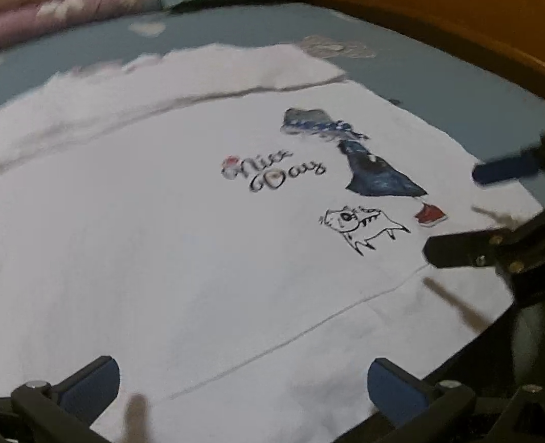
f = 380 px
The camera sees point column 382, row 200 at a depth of 26.2 centimeters.
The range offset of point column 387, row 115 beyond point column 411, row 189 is 9.6 centimeters.
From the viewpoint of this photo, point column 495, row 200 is 28.0 centimeters away.
